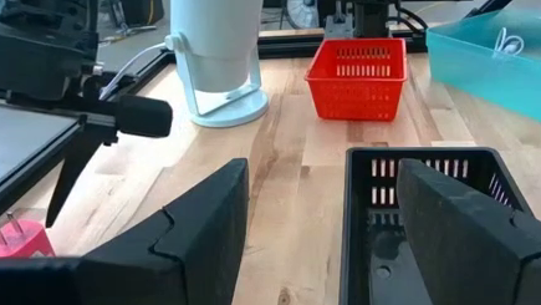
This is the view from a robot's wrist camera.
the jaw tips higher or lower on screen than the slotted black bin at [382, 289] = higher
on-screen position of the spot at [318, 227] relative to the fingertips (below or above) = below
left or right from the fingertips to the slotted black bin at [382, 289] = right
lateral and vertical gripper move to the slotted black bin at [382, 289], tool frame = 51 millimeters right and 149 millimeters down
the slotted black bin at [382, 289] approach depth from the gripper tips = 110 millimeters
